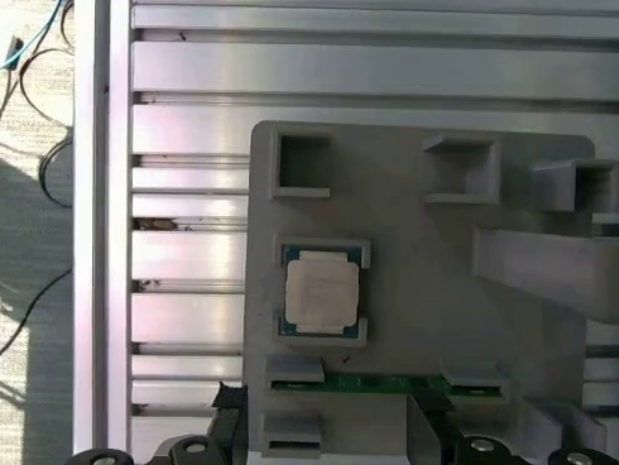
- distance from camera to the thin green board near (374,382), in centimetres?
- 31.2 cm
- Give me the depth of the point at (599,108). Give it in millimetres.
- 323 mm
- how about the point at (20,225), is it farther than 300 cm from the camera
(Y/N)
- N
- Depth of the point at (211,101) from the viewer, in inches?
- 12.4 in
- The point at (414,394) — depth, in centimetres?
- 14.8 cm
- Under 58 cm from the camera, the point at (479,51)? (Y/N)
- Y
